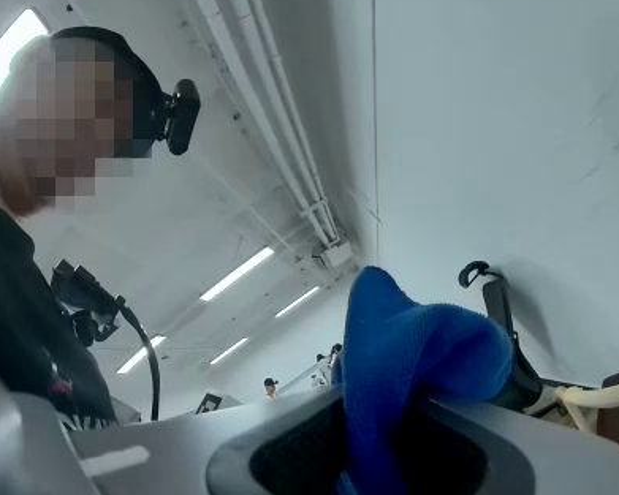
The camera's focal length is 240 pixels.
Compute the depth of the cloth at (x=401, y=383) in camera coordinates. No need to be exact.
That's 7 cm.
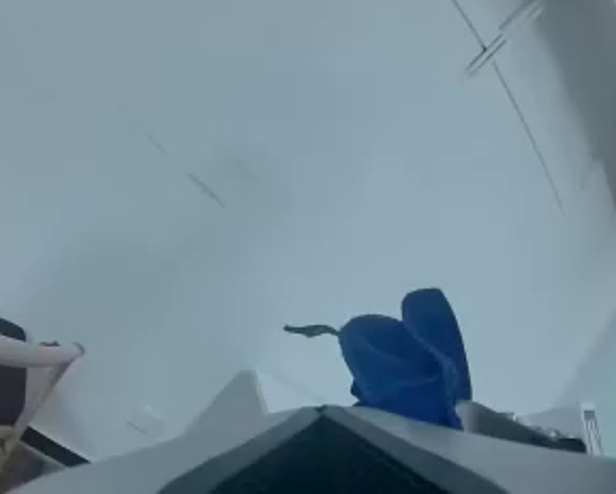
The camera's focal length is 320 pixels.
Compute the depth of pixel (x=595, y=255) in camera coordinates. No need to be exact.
That's 147 cm.
